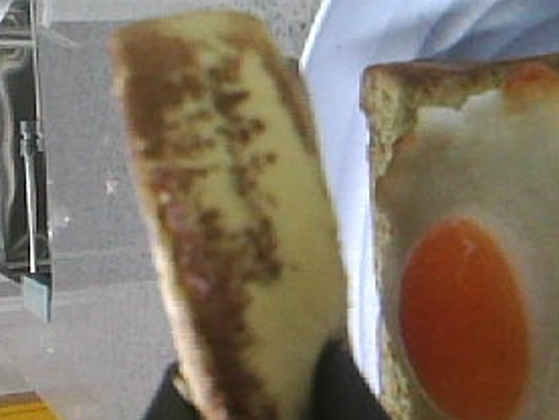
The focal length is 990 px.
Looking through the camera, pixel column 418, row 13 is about 0.229 meters away.
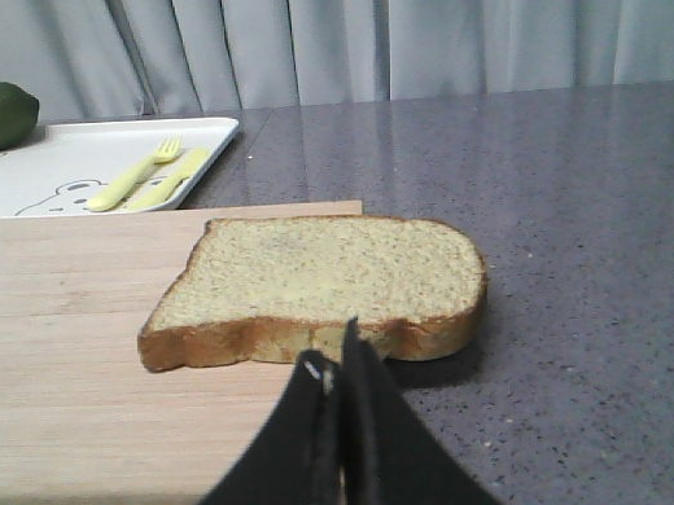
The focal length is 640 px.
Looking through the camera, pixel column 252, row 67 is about 0.742 meters away.
